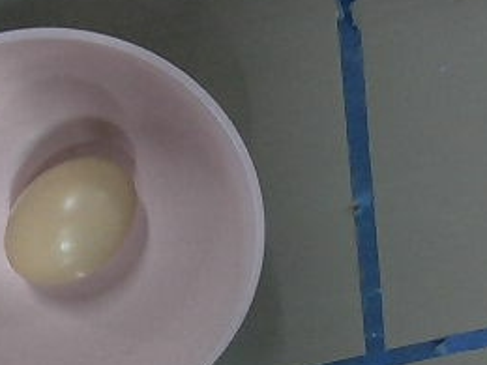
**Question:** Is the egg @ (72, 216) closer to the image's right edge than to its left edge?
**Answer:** no

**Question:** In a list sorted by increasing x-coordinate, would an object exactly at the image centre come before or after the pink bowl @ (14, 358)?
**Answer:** after

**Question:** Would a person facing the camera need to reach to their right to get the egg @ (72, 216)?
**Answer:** yes

